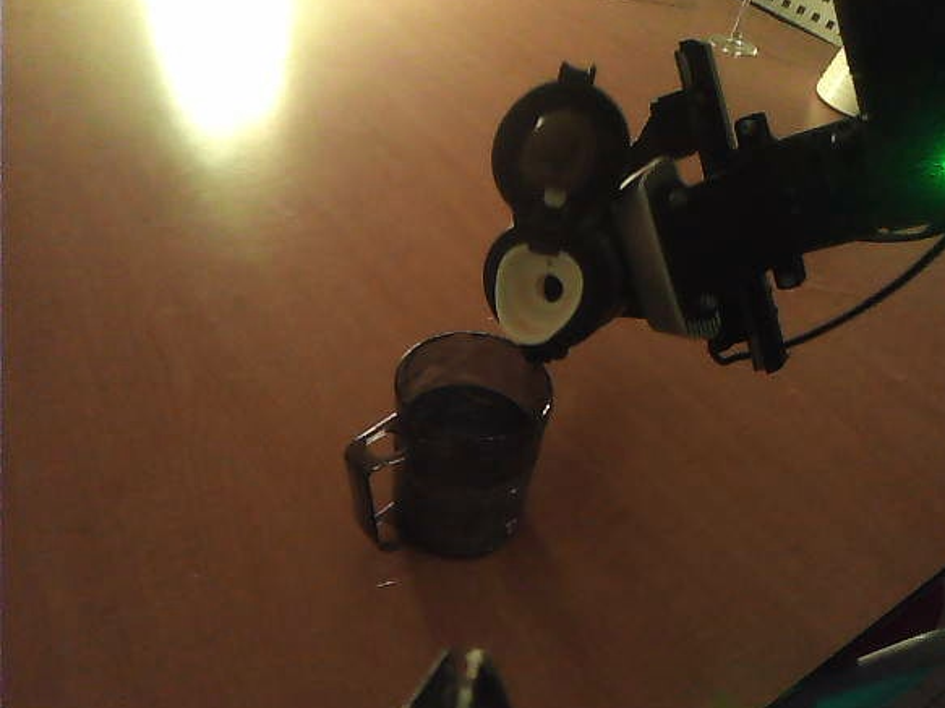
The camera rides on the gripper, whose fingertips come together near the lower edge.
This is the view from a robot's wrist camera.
Projected onto the approach axis, the distance from the fingertips to the cup at [480, 467] comes to 8.7 inches.
